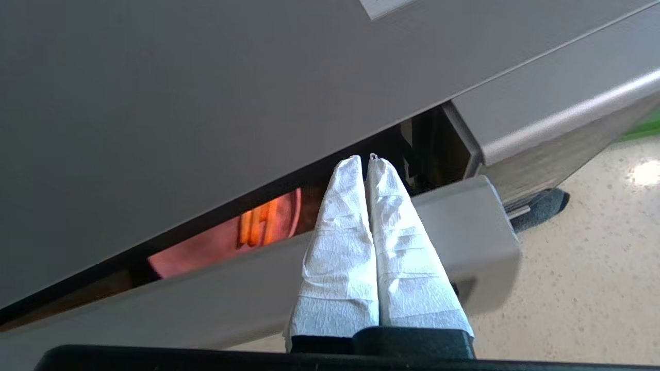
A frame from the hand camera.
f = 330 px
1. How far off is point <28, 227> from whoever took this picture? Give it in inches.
approx. 6 inches
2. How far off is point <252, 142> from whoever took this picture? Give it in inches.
approx. 5 inches
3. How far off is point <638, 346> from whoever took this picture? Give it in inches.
approx. 13 inches
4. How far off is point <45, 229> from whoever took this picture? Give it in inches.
approx. 6 inches
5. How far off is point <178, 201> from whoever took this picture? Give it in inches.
approx. 5 inches
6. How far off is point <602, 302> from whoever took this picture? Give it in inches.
approx. 13 inches
